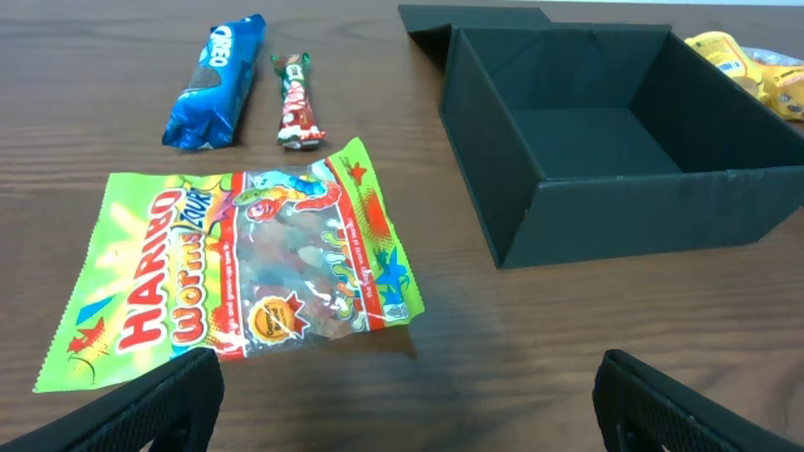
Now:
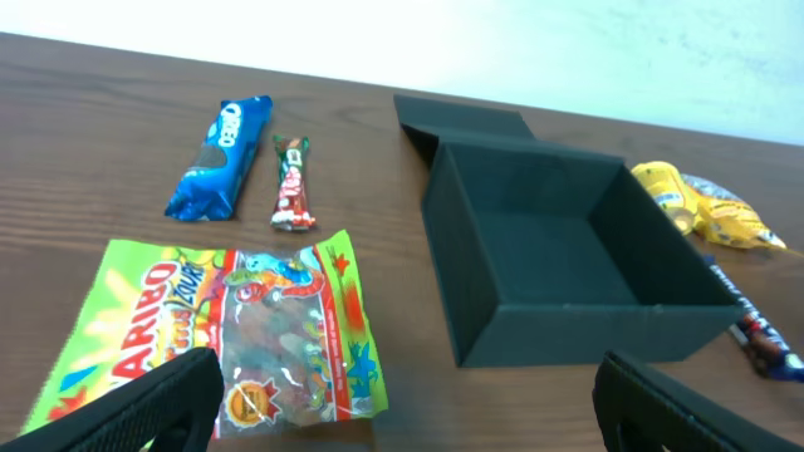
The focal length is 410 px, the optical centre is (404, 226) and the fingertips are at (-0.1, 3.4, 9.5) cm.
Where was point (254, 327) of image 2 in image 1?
[269, 243]
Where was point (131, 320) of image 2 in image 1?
[141, 250]
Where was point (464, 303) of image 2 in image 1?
[498, 199]
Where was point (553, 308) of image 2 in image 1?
[604, 180]
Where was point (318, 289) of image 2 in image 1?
[335, 199]
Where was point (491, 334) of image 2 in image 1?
[533, 219]
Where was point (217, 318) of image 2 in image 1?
[230, 238]
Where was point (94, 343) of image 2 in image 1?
[107, 275]
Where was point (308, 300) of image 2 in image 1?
[325, 212]
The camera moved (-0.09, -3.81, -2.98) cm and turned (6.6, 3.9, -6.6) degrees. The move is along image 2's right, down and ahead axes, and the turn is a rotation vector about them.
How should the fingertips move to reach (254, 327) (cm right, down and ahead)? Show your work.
Match in image 1: (269, 243)
Lens distortion: small
Corrected for the turn = (269, 243) rotated by (-6.6, -3.9, 6.6) degrees = (232, 274)
Shift in y = 274 - 327 = -53 px
Pixels from centre = 274 - 226 = 48 px
Depth = (focal length * move down - pixels from centre * move ahead) / shift = (410 * (-3.81) - 48 * (-2.98)) / (-53) = (-1562.1 - (-143.04)) / (-53) = -1419.06 / (-53) = 26.8 cm
Right of the camera = (x - centre x) * depth / focal length = (254 - 404) * 26.8 / 410 = -9.8 cm
Down from the camera = (y - centre y) * depth / focal length = (327 - 226) * 26.8 / 410 = 6.6 cm
Offset = (right, down, depth) - fingertips = (-9.8, 6.6, 26.8) - (-0.1, 3.4, 9.5) = (-9.7, 3.2, 17.3) cm
Is that point where the fingertips would close? no
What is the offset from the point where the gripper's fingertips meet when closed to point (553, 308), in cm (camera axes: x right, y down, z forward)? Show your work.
Match in image 1: (604, 180)
Lens distortion: small
Corrected for the turn = (604, 180) rotated by (-6.6, -3.9, 6.6) degrees = (571, 249)
Shift in y = 249 - 308 = -59 px
Pixels from centre = 249 - 226 = 23 px
Depth = (focal length * move down - pixels from centre * move ahead) / shift = (410 * (-3.81) - 23 * (-2.98)) / (-59) = (-1562.1 - (-68.54)) / (-59) = -1493.56 / (-59) = 25.3 cm
Right of the camera = (x - centre x) * depth / focal length = (553 - 404) * 25.3 / 410 = 9.2 cm
Down from the camera = (y - centre y) * depth / focal length = (308 - 226) * 25.3 / 410 = 5.1 cm
Offset = (right, down, depth) - fingertips = (9.2, 5.1, 25.3) - (-0.1, 3.4, 9.5) = (9.3, 1.7, 15.8) cm
Is that point where the fingertips would close? no
